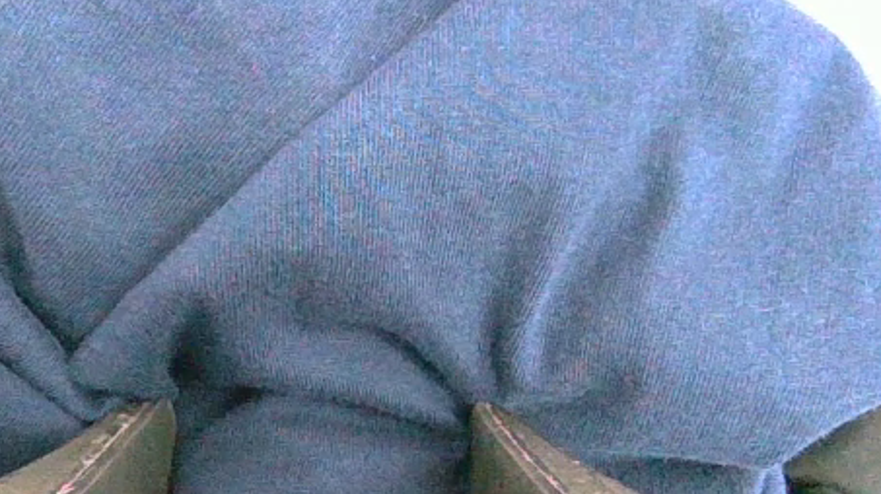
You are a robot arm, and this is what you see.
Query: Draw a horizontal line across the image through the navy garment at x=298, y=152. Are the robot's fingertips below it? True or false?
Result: True.
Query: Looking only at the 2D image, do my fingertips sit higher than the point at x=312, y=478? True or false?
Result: True.
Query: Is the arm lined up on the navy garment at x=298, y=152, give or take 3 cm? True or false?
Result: False.
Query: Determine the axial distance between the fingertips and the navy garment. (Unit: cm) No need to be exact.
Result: Approximately 2 cm.
